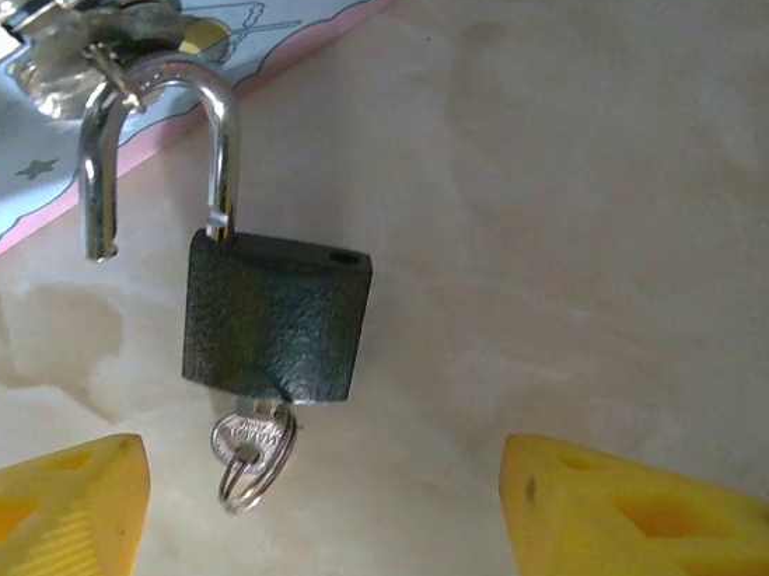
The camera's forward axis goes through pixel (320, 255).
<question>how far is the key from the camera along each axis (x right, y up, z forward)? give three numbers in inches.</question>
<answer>(-0.6, -1.4, 4.2)</answer>
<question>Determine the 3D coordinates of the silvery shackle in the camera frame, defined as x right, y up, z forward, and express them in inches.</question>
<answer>(-0.7, 0.7, 3.6)</answer>
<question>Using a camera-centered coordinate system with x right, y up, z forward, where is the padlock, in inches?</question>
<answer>(-0.3, -0.4, 3.7)</answer>
